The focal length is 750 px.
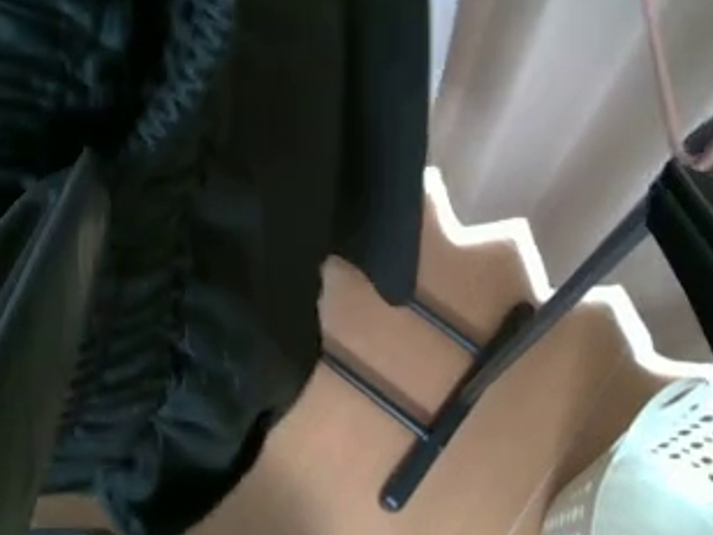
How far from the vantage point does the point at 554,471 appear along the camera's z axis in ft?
4.10

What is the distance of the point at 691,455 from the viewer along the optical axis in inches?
45.95

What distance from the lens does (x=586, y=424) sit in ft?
4.22

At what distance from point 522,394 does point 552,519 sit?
0.756ft

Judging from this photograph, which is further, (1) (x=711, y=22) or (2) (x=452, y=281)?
(2) (x=452, y=281)

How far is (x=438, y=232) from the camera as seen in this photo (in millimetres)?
1377

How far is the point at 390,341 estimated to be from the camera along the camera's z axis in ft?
4.23

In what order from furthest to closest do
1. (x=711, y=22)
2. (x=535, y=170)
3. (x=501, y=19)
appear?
(x=535, y=170) → (x=501, y=19) → (x=711, y=22)

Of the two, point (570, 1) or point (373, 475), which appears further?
point (373, 475)

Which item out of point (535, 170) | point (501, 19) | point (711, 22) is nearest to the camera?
point (711, 22)

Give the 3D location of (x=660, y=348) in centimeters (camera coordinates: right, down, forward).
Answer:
(51.7, 13.7, 132.3)

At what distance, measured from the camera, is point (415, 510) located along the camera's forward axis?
1199 millimetres

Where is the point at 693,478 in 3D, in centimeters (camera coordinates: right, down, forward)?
(51.7, 32.3, 120.5)

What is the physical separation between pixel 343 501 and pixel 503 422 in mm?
290

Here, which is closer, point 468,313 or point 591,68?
point 591,68

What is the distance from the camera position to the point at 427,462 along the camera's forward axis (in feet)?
3.94

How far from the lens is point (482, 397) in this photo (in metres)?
1.28

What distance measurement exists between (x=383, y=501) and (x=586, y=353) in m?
0.44

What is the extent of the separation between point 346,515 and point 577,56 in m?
0.75

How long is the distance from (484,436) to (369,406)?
0.632 feet

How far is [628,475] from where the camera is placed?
123.0cm

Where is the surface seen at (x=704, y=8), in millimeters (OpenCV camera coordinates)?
(332, -247, 720)

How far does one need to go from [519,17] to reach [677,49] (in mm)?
167
